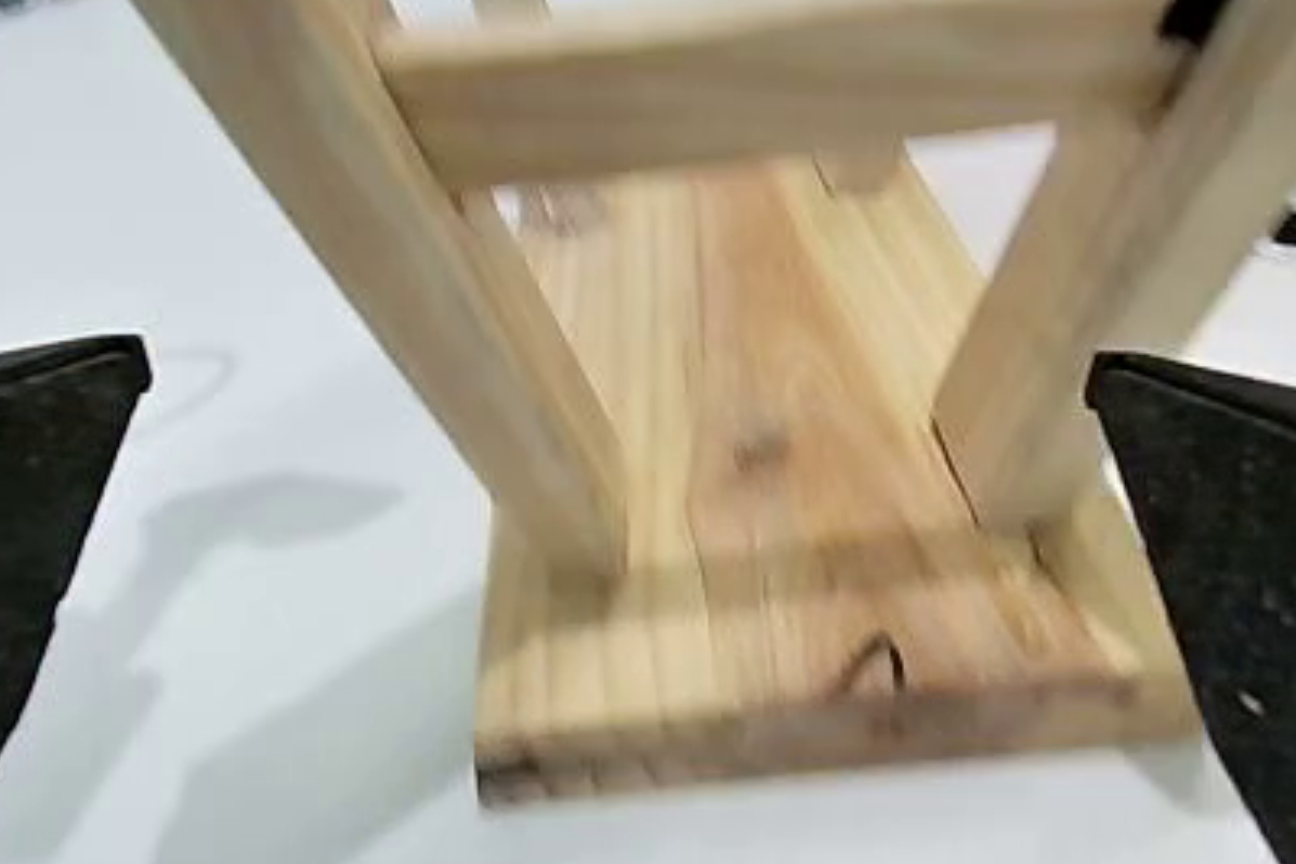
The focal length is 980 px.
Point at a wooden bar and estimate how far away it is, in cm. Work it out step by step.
Position in the image: (1037, 27)
Edge pixels: (399, 109), (1157, 17)
Apparent span = √((1157 - 399)² + (109 - 17)²) = 764 px
Physical span ≈ 9.5 cm
Distance = focal length · physical span / apparent span = 980 · 9.5 / 764 = 12.2 cm
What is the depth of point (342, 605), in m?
0.231
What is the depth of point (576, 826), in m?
0.183
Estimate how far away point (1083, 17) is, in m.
0.121
